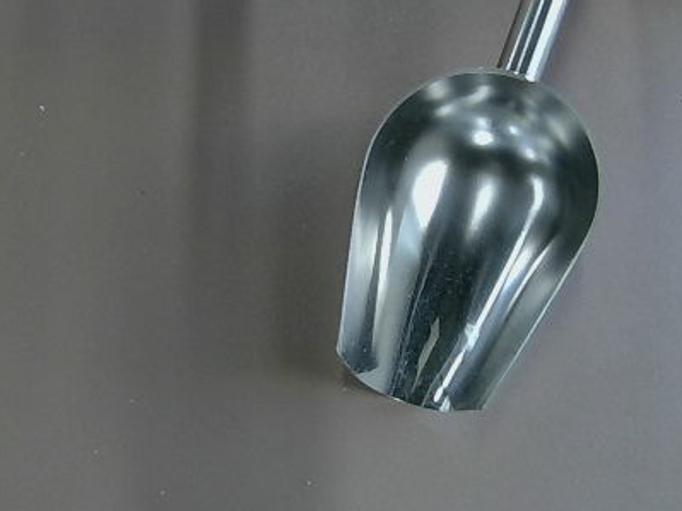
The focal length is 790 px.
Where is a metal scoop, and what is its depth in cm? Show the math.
Position in the image: (479, 180)
Edge pixels: (400, 103), (591, 151)
Size in the image = √((591 - 400)² + (151 - 103)²) = 197 px
Real size ≈ 8.0 cm
Distance = focal length × real size / size in the image = 790 × 8.0 / 197 = 32.1 cm
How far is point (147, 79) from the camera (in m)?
0.379
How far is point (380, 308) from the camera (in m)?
0.341
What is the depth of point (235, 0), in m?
0.380
